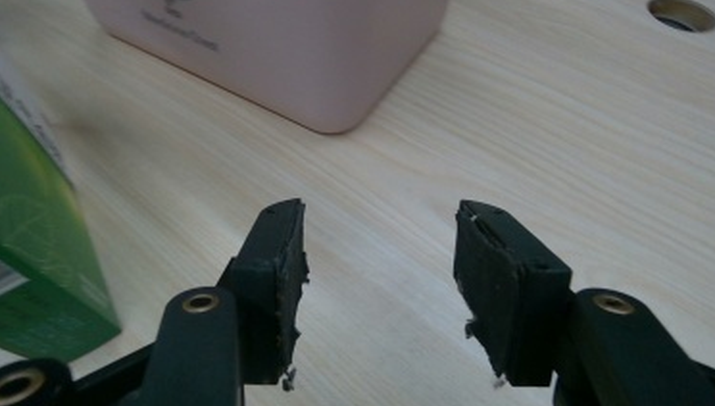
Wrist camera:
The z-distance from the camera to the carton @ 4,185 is 129 mm.
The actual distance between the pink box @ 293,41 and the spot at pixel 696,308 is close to 216 mm.
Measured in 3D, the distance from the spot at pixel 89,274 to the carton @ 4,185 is 49 mm.
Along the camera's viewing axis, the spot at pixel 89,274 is 163 mm out.
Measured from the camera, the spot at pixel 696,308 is 188 mm away.
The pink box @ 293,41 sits 190 mm from the camera.
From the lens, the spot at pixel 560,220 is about 211 mm away.
